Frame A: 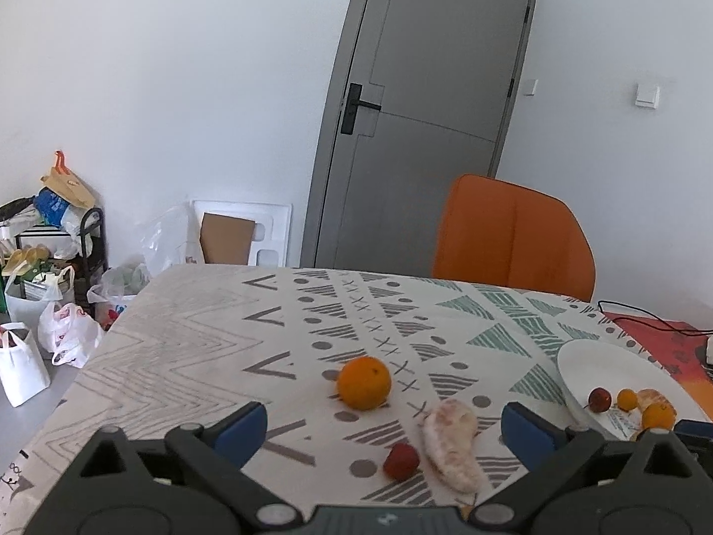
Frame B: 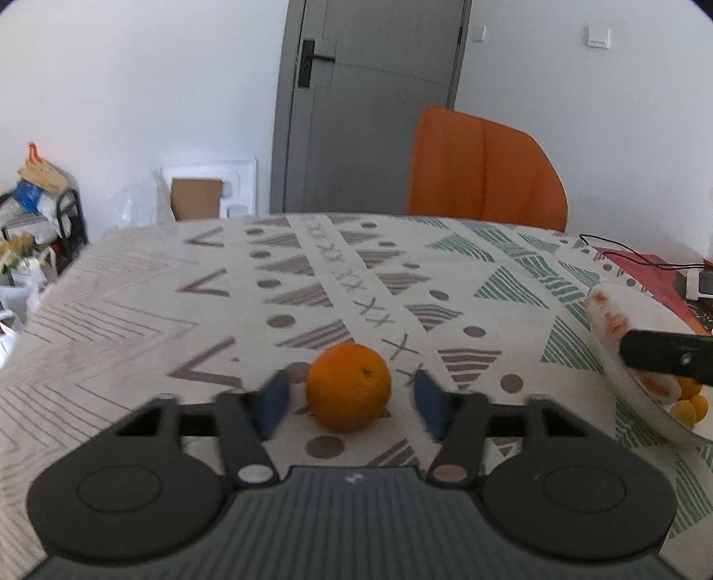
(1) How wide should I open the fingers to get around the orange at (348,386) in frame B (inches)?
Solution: 1.6
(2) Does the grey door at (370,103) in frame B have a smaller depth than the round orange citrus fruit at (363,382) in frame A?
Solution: No
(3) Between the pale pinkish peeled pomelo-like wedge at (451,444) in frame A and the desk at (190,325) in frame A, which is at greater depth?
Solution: desk
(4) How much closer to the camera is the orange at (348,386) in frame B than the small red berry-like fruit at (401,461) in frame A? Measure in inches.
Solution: 3.2
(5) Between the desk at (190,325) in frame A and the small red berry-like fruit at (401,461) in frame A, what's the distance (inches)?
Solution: 9.4
